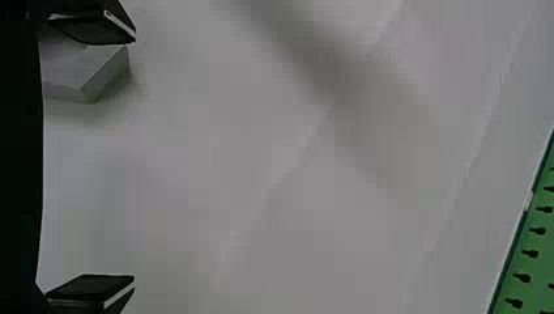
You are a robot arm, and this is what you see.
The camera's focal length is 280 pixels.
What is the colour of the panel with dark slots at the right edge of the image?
The panel with dark slots is green.
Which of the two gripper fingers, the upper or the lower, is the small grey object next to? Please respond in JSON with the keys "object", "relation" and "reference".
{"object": "small grey object", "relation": "next to", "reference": "upper gripper finger"}
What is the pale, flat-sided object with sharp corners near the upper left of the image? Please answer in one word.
Block
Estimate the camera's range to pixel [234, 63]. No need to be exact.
around 33 cm
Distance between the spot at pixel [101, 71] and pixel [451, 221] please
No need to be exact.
around 53 cm
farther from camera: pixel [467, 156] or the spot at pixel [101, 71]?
pixel [467, 156]
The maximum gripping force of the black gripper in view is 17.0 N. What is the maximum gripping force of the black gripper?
17.0 N
